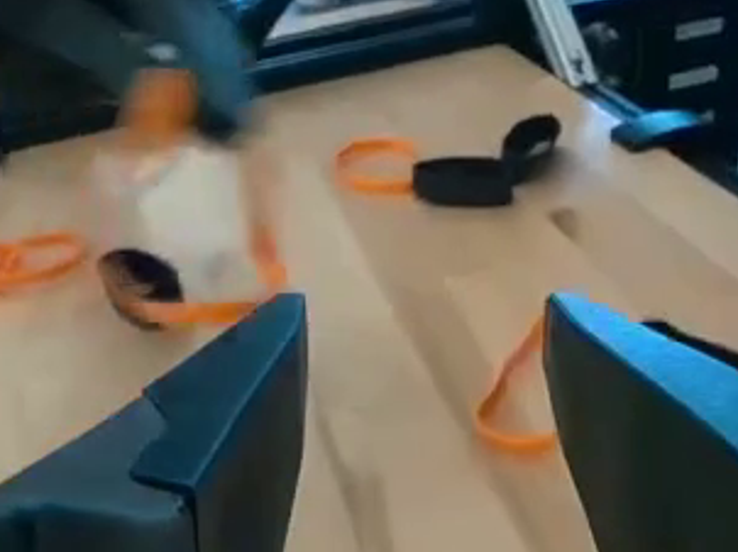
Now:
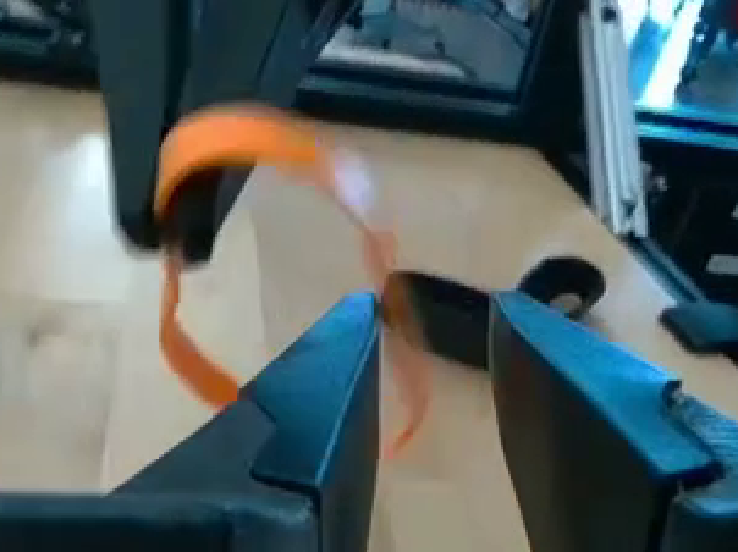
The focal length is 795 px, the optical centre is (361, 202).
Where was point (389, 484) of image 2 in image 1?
[449, 282]
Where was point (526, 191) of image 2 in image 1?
[502, 76]
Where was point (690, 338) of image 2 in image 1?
[631, 142]
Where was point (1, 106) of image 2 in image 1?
[113, 148]
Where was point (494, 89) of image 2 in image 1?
[455, 6]
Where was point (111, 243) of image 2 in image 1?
[231, 208]
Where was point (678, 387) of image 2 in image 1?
on the gripper
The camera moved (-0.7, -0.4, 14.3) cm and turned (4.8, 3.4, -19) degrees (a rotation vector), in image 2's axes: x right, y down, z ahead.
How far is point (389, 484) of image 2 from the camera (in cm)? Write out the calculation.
Same point in image 1: (449, 282)
Lens distortion: small
With the camera's turn undone = (449, 282) rotated by (-4.8, -3.4, 19) degrees = (361, 365)
Parallax in y = 365 - 484 = -119 px
Pixels from centre = 365 - 202 = 163 px
Depth = (focal length * move down - pixels from centre * move ahead) / parallax = (795 * (-0.4) - 163 * 14.3) / (-119) = (-318 - 2330.9) / (-119) = -2648.9 / (-119) = 22.3 cm
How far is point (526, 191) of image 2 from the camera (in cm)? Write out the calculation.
Same point in image 1: (502, 76)
Lens distortion: small
With the camera's turn undone = (502, 76) rotated by (-4.8, -3.4, 19) degrees = (476, 187)
Parallax in x = 476 - 526 = -50 px
Pixels from centre = 476 - 361 = 115 px
Depth = (focal length * move right - pixels from centre * move ahead) / parallax = (795 * (-0.7) - 115 * 14.3) / (-50) = (-556.5 - 1644.5) / (-50) = -2201 / (-50) = 44.0 cm
